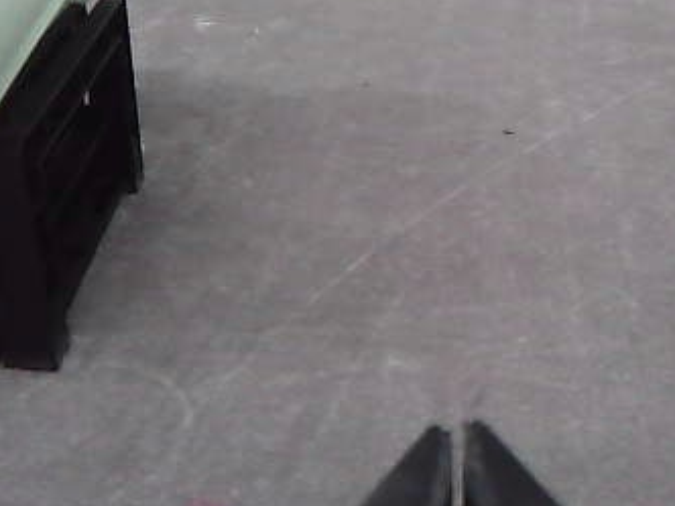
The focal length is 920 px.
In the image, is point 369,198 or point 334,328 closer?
point 334,328

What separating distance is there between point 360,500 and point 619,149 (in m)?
0.25

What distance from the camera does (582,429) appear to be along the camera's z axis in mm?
282

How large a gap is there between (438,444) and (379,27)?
0.46 metres

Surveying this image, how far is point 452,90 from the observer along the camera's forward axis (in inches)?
18.89

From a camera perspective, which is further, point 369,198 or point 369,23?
point 369,23

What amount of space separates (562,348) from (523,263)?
0.165ft

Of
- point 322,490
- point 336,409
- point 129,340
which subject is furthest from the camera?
point 129,340

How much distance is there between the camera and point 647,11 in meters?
0.60

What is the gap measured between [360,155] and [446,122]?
56 mm

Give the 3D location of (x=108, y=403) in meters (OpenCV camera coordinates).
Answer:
(-0.068, 0.045, 0.289)

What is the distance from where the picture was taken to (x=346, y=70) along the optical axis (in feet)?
1.61

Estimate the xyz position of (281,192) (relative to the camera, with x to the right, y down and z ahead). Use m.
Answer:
(-0.023, -0.026, 0.390)

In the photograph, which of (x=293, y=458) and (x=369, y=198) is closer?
(x=293, y=458)

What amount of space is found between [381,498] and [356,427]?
0.18 metres

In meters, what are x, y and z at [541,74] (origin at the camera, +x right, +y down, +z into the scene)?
(0.113, -0.100, 0.501)

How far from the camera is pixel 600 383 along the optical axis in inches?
11.79

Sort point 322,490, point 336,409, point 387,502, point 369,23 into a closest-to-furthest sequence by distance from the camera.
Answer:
point 387,502
point 322,490
point 336,409
point 369,23

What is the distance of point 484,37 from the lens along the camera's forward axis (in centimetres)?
54.2

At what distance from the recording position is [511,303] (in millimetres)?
332

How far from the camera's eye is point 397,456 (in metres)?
0.27

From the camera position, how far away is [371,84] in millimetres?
480

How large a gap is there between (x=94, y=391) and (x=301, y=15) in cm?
32.2
